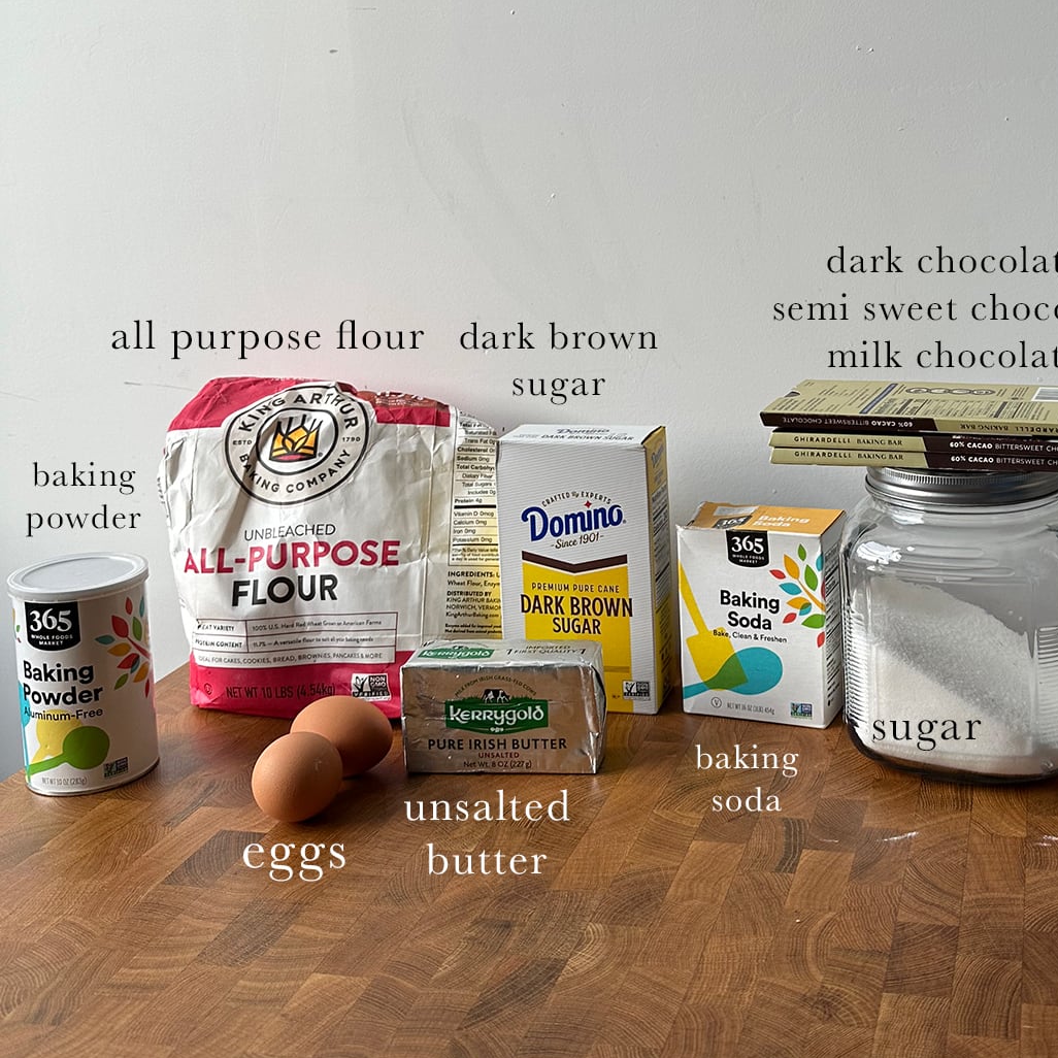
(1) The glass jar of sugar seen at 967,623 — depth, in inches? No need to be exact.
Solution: Around 41in.
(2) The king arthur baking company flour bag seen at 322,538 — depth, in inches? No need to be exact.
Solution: Around 46in.
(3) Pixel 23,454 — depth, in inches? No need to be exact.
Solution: Around 51in.
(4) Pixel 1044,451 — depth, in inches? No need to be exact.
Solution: Around 40in.
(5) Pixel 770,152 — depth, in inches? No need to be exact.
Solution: Around 47in.
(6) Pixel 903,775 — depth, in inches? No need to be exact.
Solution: Around 42in.
